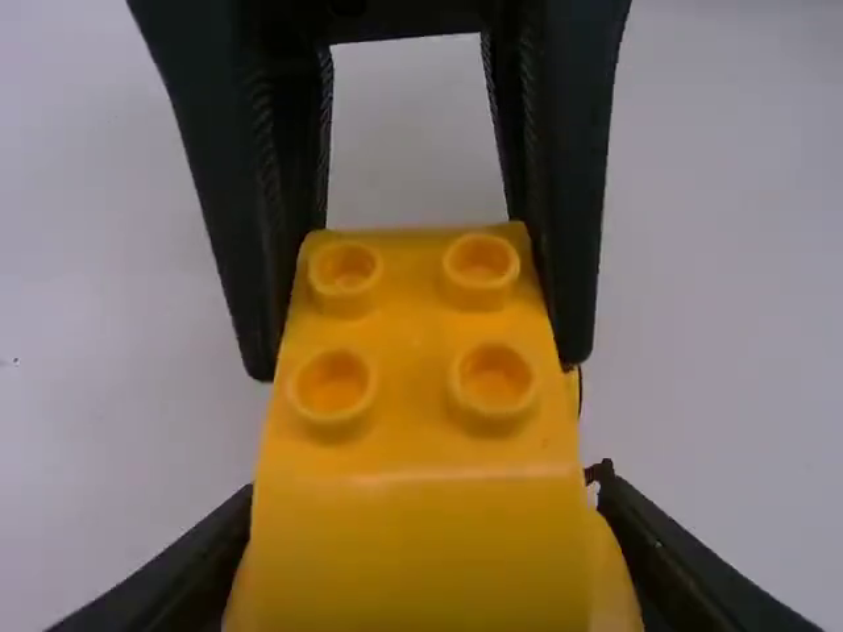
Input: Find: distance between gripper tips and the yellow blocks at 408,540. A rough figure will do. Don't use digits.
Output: five centimetres
